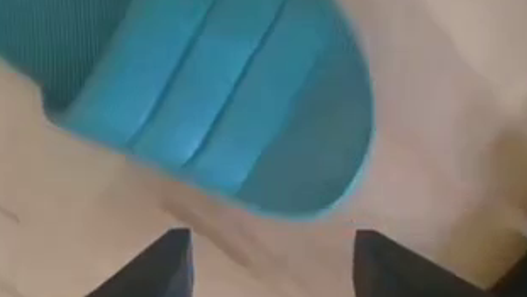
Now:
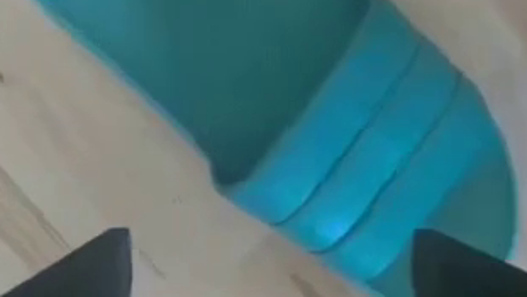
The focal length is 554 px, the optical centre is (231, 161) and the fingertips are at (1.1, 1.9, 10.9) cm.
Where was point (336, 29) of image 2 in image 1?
out of view
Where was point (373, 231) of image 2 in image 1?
[229, 139]
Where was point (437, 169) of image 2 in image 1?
[286, 66]
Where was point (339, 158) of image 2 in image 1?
[177, 66]
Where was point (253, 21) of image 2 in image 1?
out of view
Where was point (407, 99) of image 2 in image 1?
out of view
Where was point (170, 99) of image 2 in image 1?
out of view
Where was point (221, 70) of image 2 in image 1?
out of view
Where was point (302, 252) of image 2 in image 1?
[160, 171]
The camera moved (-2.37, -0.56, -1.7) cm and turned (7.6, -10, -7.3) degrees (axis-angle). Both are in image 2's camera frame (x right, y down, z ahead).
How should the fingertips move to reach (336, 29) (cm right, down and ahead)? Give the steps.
Same point in image 1: out of view, so can't triangulate
Estimated depth ≈ 23.7 cm
Right of the camera = (x - centre x) × depth / focal length = (336 - 231) × 23.7 / 554 = 4.5 cm
Down from the camera = (y - centre y) × depth / focal length = (29 - 161) × 23.7 / 554 = -5.6 cm
Offset = (right, down, depth) - fingertips = (4.5, -5.6, 23.7) - (1.1, 1.9, 10.9) = (3.4, -7.5, 12.8) cm
Would closing now pinch that exact spot? no
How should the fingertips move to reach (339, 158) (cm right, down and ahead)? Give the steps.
Same point in image 1: (177, 66)
Lens distortion: small
Without the rotation = (177, 66) rotated by (-7.6, 10, 7.3) degrees = (282, 141)
Parallax in x = 282 - 339 = -57 px
Pixels from centre = 282 - 231 = 51 px
Depth = (focal length × move right - pixels from centre × move ahead) / parallax = (554 × (-2.37) - 51 × (-1.7)) / (-57) = (-1312.98 - (-86.7)) / (-57) = -1226.28 / (-57) = 21.5 cm
Right of the camera = (x - centre x) × depth / focal length = (339 - 231) × 21.5 / 554 = 4.2 cm
Down from the camera = (y - centre y) × depth / focal length = (158 - 161) × 21.5 / 554 = -0.1 cm
Offset = (right, down, depth) - fingertips = (4.2, -0.1, 21.5) - (1.1, 1.9, 10.9) = (3.1, -2.0, 10.6) cm
Would closing now pinch that exact spot? no
